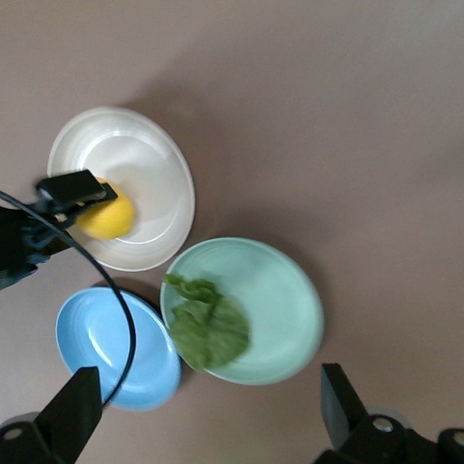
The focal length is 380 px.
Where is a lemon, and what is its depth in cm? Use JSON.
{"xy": [106, 221], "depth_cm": 42.0}
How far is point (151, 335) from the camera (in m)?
0.516
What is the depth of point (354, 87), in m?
0.371
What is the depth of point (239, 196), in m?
0.437
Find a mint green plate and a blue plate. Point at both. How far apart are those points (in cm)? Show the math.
Mint green plate: at (276, 295), depth ≈ 44.0 cm
Blue plate: at (92, 326), depth ≈ 54.7 cm
Difference across the image ≈ 26.7 cm
Depth difference = 54.7 - 44.0 = 10.7 cm
Straight-line distance = sqrt(difference across the image^2 + depth difference^2) = sqrt(26.7^2 + 10.7^2) = 28.8 cm
